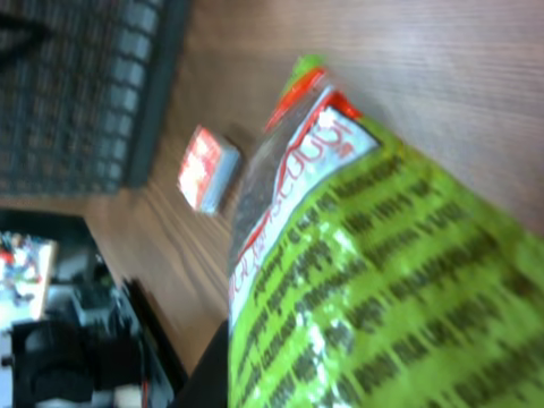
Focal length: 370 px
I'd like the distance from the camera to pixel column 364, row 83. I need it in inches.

10.1

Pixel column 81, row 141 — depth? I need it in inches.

19.1

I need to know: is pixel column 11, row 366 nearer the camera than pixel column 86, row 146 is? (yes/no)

yes

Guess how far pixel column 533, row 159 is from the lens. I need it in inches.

7.0

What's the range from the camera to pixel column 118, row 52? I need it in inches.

18.5

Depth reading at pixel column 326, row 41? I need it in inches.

11.3

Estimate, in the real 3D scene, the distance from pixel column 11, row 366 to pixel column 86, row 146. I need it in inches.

11.2

